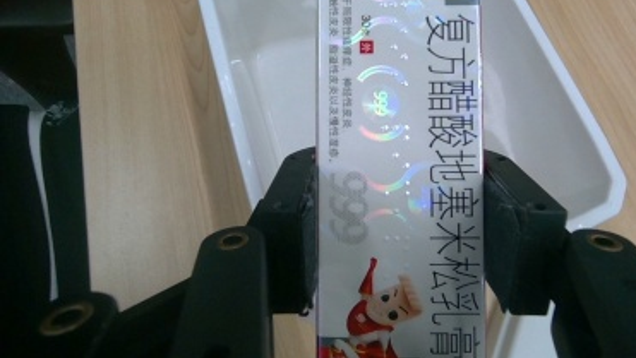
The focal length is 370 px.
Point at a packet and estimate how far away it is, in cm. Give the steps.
Position in the image: (400, 305)
Opposite edges: (318, 155), (482, 155)
Span in pixels = 482 - 318 = 164 px
True span ≈ 3.9 cm
Distance = focal length × true span / span in pixels = 370 × 3.9 / 164 = 8.8 cm
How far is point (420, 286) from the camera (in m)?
0.086
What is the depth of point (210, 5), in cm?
19.8
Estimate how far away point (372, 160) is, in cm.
8.9
